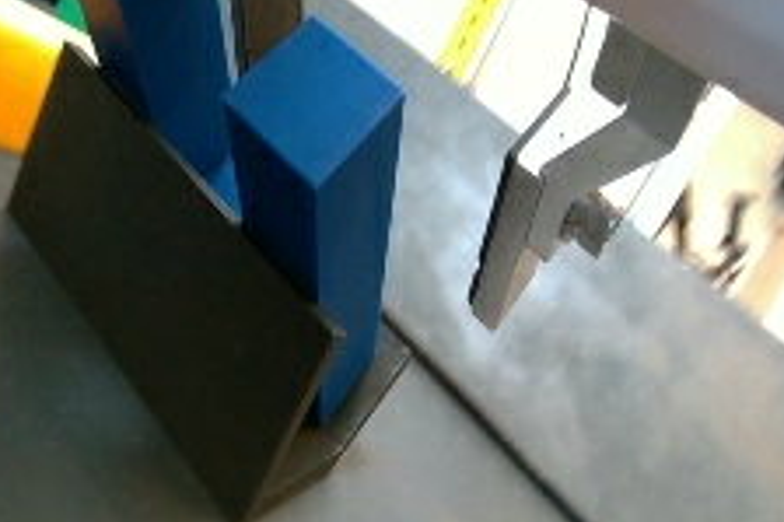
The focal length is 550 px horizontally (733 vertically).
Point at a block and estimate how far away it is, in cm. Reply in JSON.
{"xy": [316, 127], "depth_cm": 12.0}
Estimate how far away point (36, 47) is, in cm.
20.6
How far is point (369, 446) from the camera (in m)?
0.23
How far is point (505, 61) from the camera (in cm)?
56.6
